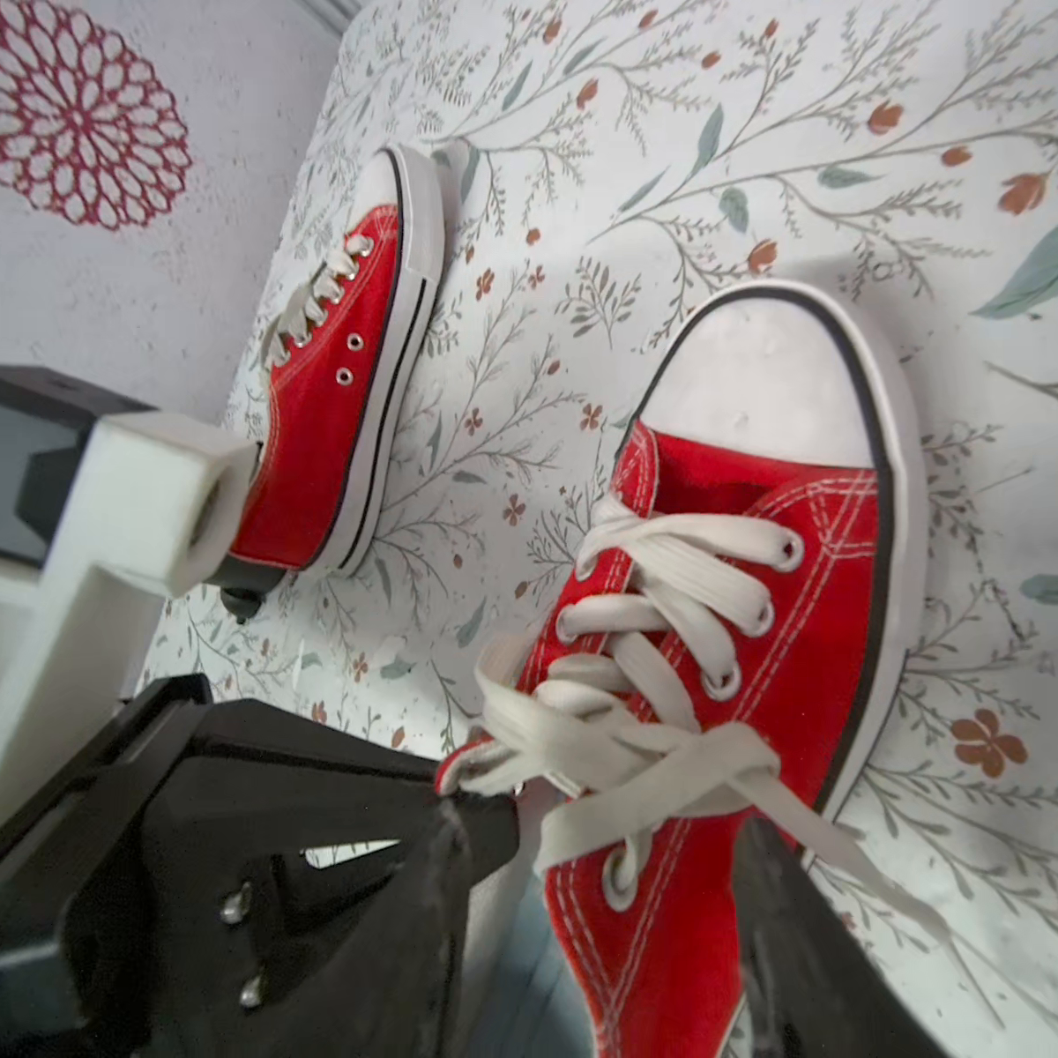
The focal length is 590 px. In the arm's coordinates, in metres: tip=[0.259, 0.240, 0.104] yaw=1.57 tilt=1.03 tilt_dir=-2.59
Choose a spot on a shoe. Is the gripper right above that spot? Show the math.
Shoe: pixel (752, 588)
Where the gripper would land: (712, 837)
Gap right in the image ≈ 0.009 m
Gap up in the image ≈ 0.047 m
Image right, in the arm's axes = (cos(yaw), sin(yaw)) = (cos(1.57), sin(1.57)) = (0.001, 1.000)
Image up, in the arm's axes = (-sin(yaw), cos(yaw)) = (-1.000, 0.001)
Move = gap right · image right + gap up · image up = 0.009 · (0.001, 1.000) + 0.047 · (-1.000, 0.001) = (-0.047, 0.009) m
Goal = tip + move = (0.259, 0.240) + (-0.047, 0.009) = (0.212, 0.249) m
Length of the move = √((-0.047)² + 0.009²) = 0.048 m
Lined up (within 0.02 m)? 0.048 ≥ 0.02, so no
